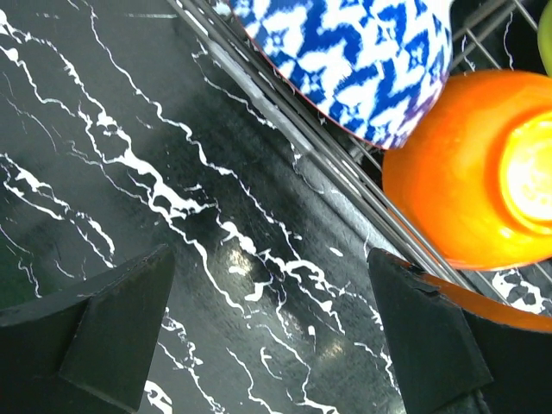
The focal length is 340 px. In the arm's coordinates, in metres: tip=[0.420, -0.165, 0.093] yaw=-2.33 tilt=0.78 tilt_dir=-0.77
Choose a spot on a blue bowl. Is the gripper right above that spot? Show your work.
Blue bowl: at (368, 60)
Going straight down, the gripper lands at: (272, 228)
Offset right in the image ≈ 0.032 m
Offset up in the image ≈ 0.073 m
Image right, in the arm's axes = (cos(yaw), sin(yaw)) = (cos(-2.33), sin(-2.33)) = (-0.688, -0.725)
Image up, in the arm's axes = (-sin(yaw), cos(yaw)) = (0.725, -0.688)
Move = offset right * image right + offset up * image up = 0.032 * (-0.688, -0.725) + 0.073 * (0.725, -0.688) = (0.031, -0.073) m
New position = tip + move = (0.420, -0.165) + (0.031, -0.073) = (0.451, -0.238) m
Length of the move = sqrt(0.031^2 + (-0.073)^2) = 0.079 m
Lined up (within 0.02 m)? 0.079 >= 0.02, so no
